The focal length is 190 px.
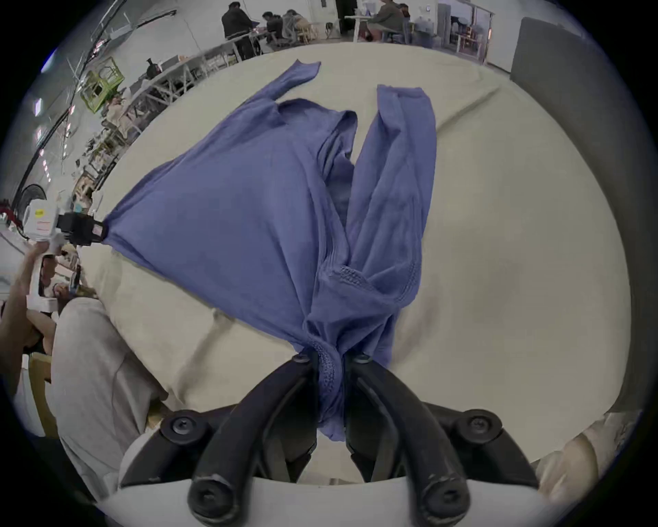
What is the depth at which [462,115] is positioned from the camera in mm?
204

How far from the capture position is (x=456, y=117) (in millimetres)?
202
